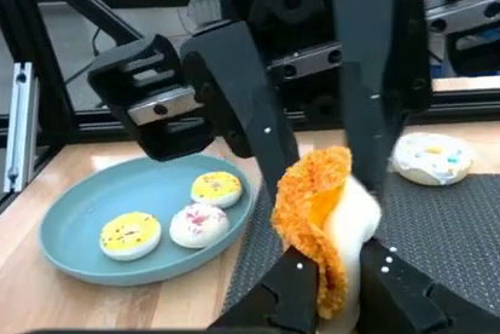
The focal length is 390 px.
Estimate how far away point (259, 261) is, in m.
0.31
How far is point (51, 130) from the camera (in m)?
0.49
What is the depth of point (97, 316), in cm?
27.3
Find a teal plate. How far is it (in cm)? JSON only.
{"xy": [144, 185], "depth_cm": 40.2}
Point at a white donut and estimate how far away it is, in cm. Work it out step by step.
Pixel: (201, 222)
Endpoints: (176, 242), (219, 209)
Span in the image = √((219 - 176)² + (242 - 209)²) = 54 px
Real span ≈ 4.6 cm
Depth = focal length · real span / span in the image = 390 · 4.6 / 54 = 33.2 cm
